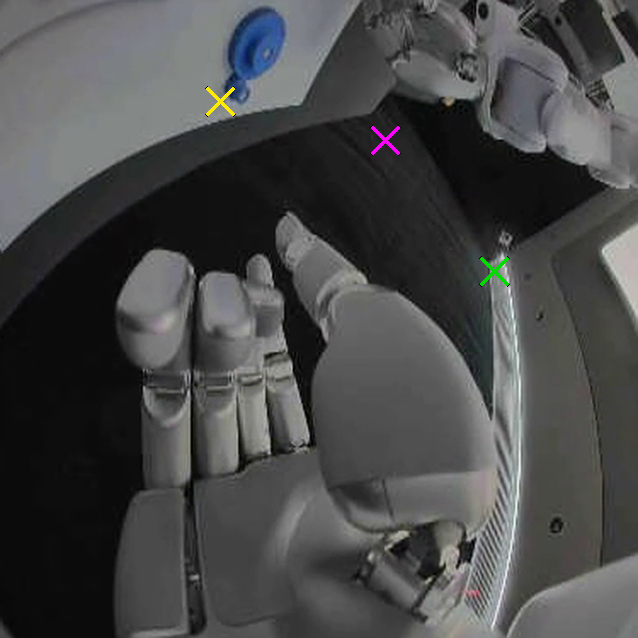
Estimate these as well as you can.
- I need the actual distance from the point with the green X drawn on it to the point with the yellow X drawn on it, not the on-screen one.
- 2.959 metres
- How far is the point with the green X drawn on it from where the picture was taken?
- 2.203 metres
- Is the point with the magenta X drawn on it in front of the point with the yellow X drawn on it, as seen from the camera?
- no
